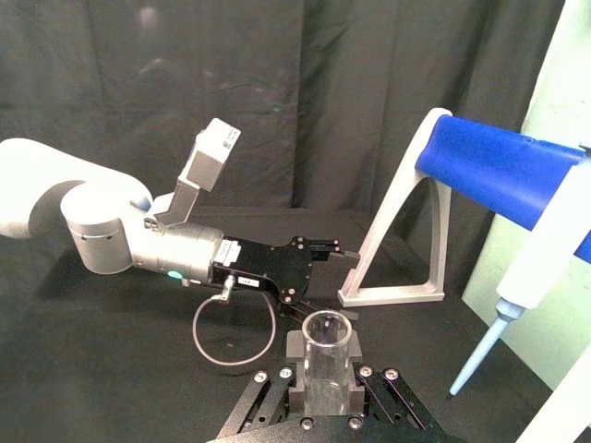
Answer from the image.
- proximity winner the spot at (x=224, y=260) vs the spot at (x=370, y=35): the spot at (x=224, y=260)
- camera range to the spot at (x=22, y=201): 35 centimetres
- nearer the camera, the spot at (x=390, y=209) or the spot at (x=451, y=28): the spot at (x=390, y=209)
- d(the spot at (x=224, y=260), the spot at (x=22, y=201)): 20 centimetres
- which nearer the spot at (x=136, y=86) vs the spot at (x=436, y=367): the spot at (x=436, y=367)
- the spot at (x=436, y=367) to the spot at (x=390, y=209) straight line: 20 centimetres
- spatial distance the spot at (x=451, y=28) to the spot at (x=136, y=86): 63 centimetres
